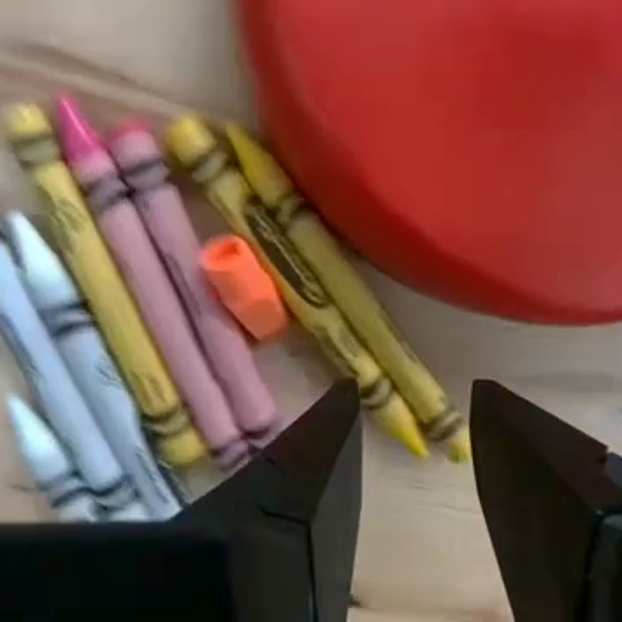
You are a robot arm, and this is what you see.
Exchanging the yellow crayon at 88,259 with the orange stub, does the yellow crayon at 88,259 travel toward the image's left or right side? right
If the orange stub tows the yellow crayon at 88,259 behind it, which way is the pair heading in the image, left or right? right
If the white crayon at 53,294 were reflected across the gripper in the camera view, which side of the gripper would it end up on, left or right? right
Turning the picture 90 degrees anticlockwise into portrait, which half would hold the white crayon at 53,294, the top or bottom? bottom
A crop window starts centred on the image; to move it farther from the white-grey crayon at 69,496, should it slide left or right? right
